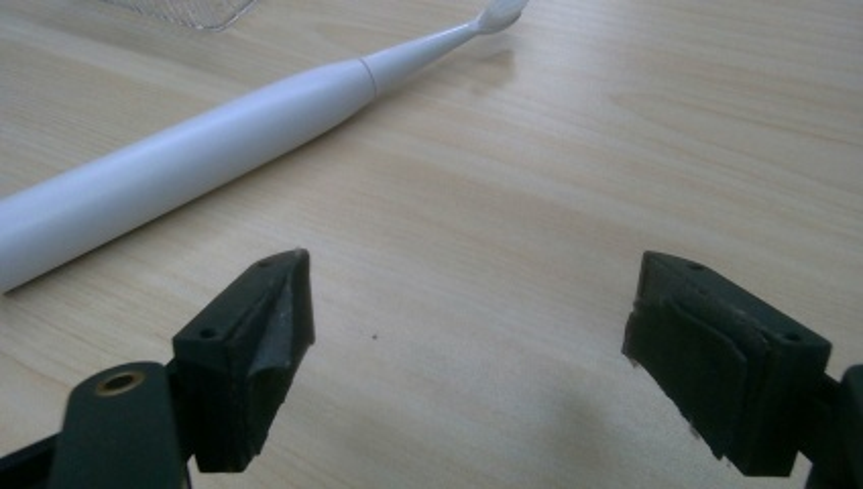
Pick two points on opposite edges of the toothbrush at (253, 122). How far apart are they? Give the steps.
Physical size ≈ 2.3 cm
Edges: (241, 98), (271, 159)
Apparent size = √((271 − 241)² + (159 − 98)²) = 68 px
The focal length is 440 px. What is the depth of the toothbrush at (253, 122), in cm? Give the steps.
Depth = focal length × physical size ÷ apparent size = 440 × 2.3 ÷ 68 = 14.9 cm
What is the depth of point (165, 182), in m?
0.150
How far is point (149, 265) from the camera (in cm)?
15.2
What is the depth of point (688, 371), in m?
0.078
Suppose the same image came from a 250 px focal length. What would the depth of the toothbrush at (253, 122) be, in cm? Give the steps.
Depth = focal length × physical size ÷ apparent size = 250 × 2.3 ÷ 68 = 8.5 cm
